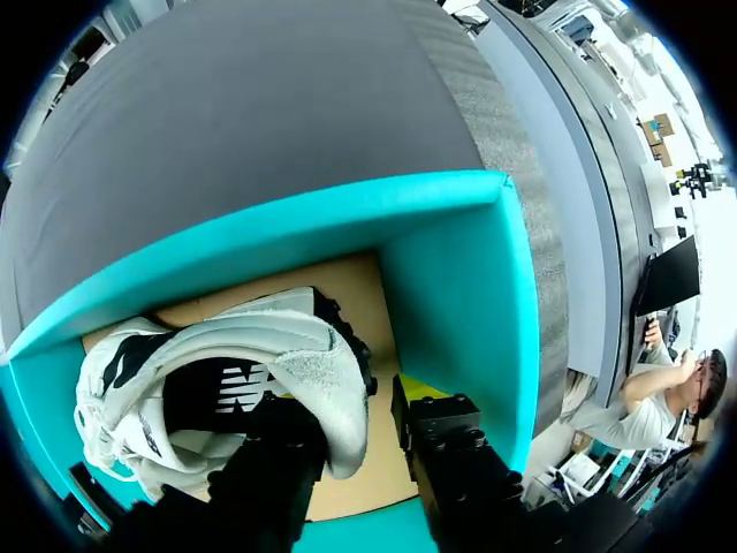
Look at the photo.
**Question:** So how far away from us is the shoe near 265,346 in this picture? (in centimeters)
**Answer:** 8.4 centimeters

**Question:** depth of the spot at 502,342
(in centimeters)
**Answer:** 6.8 centimeters

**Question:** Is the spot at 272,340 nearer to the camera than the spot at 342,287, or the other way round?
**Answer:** the spot at 272,340

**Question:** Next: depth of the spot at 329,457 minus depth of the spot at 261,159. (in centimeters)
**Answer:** -10.3 centimeters

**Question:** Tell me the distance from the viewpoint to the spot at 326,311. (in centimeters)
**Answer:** 15.1 centimeters

